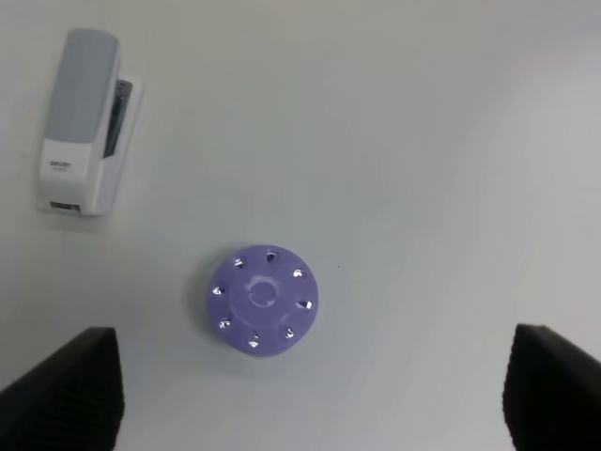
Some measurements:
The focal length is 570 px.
How far away does point x=161, y=349 sit from the point where this was shot? Roughly is fine. Spell it out. Forty-two centimetres
How far would I have to move to get from the stapler @ x=85, y=121 to point x=250, y=433 in a straight line? Roughly is fine. Spell it out. Twenty-five centimetres
In terms of depth, which comes first from the camera: point x=571, y=142 or the stapler @ x=85, y=121? The stapler @ x=85, y=121
So how far away from us is the container @ x=262, y=300 in this picture? Roughly is fine. Spell it out. Thirty-eight centimetres
Give me the range from the camera to point x=382, y=370. Roughly is fine. Spell it out. Forty-three centimetres
